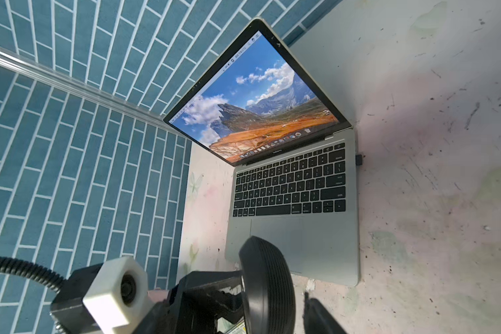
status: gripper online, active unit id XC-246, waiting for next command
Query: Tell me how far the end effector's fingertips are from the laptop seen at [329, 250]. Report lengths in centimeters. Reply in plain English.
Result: roughly 28.0 centimetres
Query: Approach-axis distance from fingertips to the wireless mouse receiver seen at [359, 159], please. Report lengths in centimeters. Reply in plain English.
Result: About 24.8 centimetres.
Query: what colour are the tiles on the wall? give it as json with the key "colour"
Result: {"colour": "blue"}
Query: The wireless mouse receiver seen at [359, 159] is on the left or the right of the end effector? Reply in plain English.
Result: The wireless mouse receiver seen at [359, 159]? right.
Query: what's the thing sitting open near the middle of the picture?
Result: an open laptop
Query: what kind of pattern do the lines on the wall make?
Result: the pale lines make a brick-like pattern of staggered rectangles.
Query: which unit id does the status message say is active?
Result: the active unit id is XC-246.
